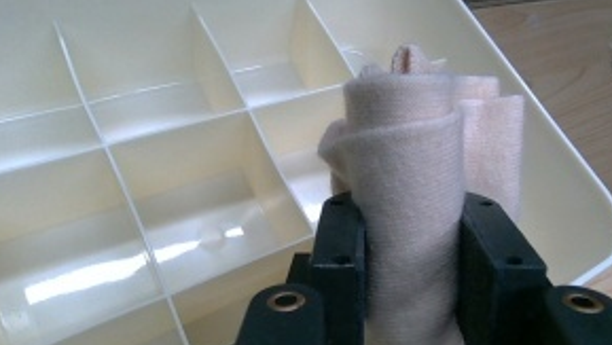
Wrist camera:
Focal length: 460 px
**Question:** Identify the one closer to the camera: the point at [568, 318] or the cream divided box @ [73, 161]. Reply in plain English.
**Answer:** The point at [568, 318].

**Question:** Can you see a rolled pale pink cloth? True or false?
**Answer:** True.

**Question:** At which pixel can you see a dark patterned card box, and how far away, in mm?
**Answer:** I can't answer that: there isn't a dark patterned card box in the photo.

